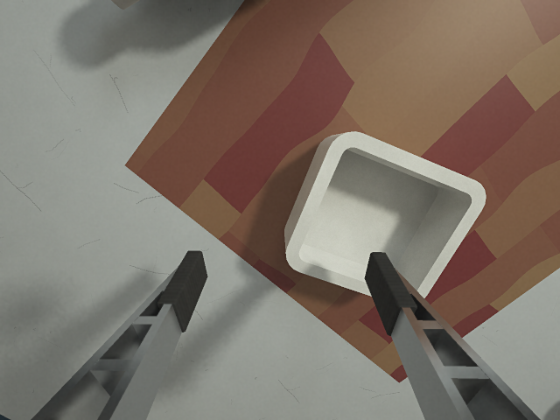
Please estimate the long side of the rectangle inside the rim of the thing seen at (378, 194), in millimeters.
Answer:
83
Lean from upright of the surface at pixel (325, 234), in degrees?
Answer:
90
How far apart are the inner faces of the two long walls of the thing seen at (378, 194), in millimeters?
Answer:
74
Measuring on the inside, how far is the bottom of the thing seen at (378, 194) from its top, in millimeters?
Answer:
29
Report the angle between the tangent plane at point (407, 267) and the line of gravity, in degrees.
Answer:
0
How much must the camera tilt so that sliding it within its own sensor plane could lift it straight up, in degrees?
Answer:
74
